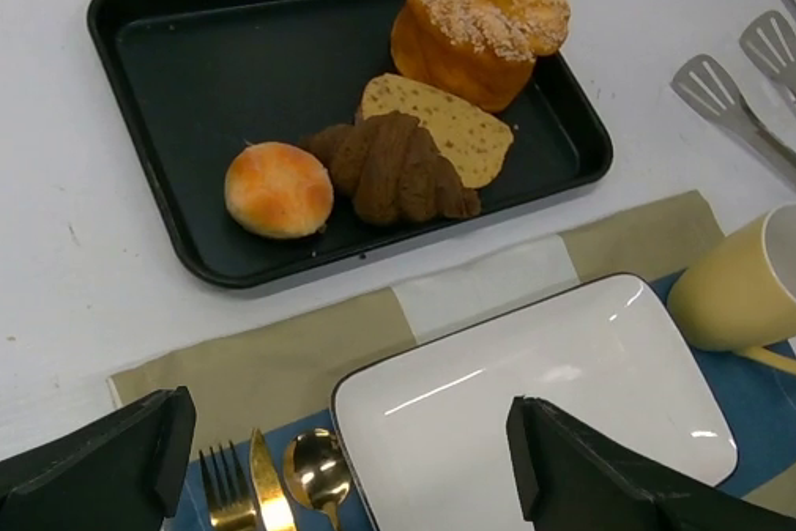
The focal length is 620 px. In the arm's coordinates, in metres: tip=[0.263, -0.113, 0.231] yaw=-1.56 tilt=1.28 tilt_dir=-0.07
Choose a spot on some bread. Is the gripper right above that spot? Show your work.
Bread: at (483, 19)
Where the gripper would land: (263, 512)
Offset right in the image ≈ 0.114 m
Offset up in the image ≈ 0.313 m
Image right, in the arm's axes = (cos(yaw), sin(yaw)) = (cos(-1.56), sin(-1.56)) = (0.011, -1.000)
Image up, in the arm's axes = (-sin(yaw), cos(yaw)) = (1.000, 0.011)
Move = offset right · image right + offset up · image up = 0.114 · (0.011, -1.000) + 0.313 · (1.000, 0.011) = (0.314, -0.111) m
Goal = tip + move = (0.263, -0.113) + (0.314, -0.111) = (0.577, -0.224) m
Length of the move = √(0.314² + (-0.111)²) = 0.333 m
Lined up (within 0.02 m)? 0.333 ≥ 0.02, so no
